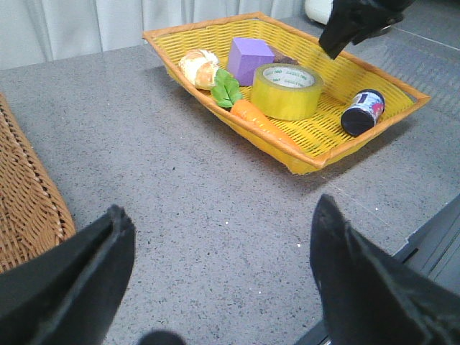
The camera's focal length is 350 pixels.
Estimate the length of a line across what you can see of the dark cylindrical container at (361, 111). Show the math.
True size ~ 8.2 cm
Edge pixels: (348, 134), (378, 92)
Size in pixels = sqrt((378 - 348)**2 + (134 - 92)**2) = 52 px
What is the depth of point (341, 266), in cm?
9.1
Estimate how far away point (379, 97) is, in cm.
53.8
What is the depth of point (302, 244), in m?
0.374
